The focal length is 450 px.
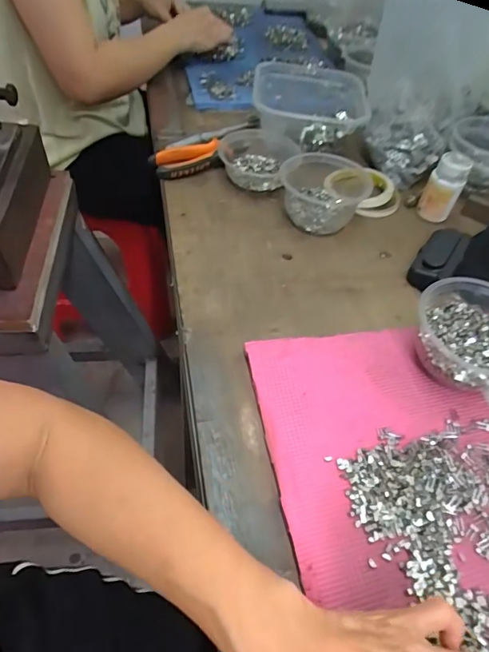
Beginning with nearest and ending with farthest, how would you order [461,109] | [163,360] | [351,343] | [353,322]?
[351,343]
[353,322]
[461,109]
[163,360]

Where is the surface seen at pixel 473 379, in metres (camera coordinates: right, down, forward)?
(0.209, 0.048, 0.407)

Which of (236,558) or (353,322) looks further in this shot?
(353,322)

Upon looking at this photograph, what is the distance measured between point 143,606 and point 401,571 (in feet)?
1.051

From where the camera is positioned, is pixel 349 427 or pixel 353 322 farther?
pixel 353 322

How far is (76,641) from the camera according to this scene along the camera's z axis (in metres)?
0.463

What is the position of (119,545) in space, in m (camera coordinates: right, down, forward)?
(-0.078, 0.137, 0.278)

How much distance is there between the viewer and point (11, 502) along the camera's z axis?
0.838m

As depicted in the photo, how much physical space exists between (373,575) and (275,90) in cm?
70.2

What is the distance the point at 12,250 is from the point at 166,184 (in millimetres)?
232

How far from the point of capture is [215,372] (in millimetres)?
439

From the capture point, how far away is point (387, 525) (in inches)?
13.56

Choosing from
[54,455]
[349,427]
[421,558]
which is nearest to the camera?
[54,455]

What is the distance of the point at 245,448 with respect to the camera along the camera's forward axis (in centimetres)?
39.1

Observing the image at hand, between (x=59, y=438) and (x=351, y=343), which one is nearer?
(x=59, y=438)

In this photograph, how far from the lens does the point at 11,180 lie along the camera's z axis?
0.514 metres

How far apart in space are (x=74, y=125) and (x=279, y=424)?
70.9 cm

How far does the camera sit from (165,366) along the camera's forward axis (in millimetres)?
1265

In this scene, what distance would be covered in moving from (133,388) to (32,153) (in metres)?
0.705

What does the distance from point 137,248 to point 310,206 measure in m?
0.616

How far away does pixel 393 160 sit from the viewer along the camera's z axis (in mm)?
647

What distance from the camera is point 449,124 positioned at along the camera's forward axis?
642 mm

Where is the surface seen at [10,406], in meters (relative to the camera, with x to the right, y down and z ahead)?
(-0.153, 0.053, 0.292)
